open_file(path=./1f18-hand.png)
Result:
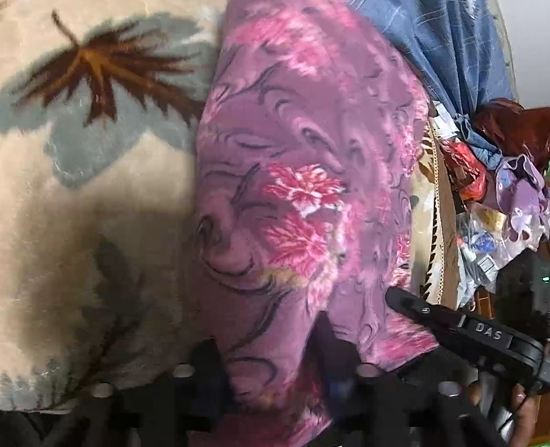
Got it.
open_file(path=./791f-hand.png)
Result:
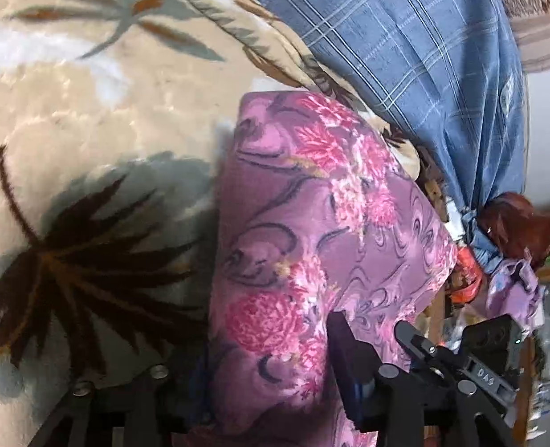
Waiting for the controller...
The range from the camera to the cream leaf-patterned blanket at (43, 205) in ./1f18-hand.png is 8cm.
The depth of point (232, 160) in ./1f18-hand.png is 11cm.
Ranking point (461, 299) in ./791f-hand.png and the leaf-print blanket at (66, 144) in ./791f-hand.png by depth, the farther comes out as point (461, 299) in ./791f-hand.png.
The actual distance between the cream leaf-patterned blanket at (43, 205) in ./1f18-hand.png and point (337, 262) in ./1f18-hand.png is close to 13cm.
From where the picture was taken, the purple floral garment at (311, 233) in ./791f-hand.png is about 10cm away.
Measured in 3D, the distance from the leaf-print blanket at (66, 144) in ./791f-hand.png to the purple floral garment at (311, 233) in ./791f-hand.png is 11cm.
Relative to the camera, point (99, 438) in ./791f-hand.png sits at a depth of 5cm.
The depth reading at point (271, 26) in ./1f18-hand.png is 13cm.
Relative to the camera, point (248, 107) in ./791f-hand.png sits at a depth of 12cm.
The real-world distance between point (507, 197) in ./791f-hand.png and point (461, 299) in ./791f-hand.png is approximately 36cm.
